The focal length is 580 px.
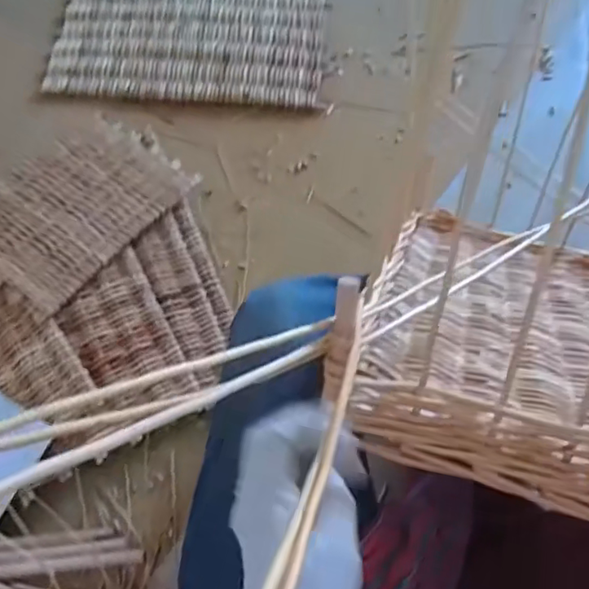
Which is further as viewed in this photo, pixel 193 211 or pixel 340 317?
pixel 193 211

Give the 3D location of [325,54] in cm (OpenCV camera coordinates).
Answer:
(5.9, -45.5, 109.1)

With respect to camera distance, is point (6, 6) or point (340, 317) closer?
point (340, 317)

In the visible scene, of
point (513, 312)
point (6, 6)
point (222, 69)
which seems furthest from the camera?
point (6, 6)

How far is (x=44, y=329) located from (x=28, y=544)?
28.6 centimetres

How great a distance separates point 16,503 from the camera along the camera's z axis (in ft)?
2.532

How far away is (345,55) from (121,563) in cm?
93.8

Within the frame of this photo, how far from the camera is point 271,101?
41.82 inches

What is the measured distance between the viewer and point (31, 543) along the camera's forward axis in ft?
2.552

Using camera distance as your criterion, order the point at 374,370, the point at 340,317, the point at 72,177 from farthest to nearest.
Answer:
1. the point at 72,177
2. the point at 374,370
3. the point at 340,317

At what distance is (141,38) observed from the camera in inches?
43.88

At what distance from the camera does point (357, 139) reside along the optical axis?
1.030 meters

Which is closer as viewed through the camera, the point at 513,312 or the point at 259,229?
the point at 513,312

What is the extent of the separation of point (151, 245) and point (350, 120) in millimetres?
420

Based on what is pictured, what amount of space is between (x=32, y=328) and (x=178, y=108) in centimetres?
49.2

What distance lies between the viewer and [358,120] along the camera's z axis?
1.032 metres

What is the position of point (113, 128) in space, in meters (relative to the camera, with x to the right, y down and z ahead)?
(-0.311, -0.286, 0.995)

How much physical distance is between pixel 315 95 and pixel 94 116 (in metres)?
0.396

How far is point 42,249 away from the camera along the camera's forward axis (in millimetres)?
875

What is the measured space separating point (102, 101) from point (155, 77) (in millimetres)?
109

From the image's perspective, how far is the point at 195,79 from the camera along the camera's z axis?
1.077 m

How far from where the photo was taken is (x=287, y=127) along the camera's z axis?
1.043 metres

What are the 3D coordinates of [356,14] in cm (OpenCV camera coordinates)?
(12.8, -58.1, 118.9)
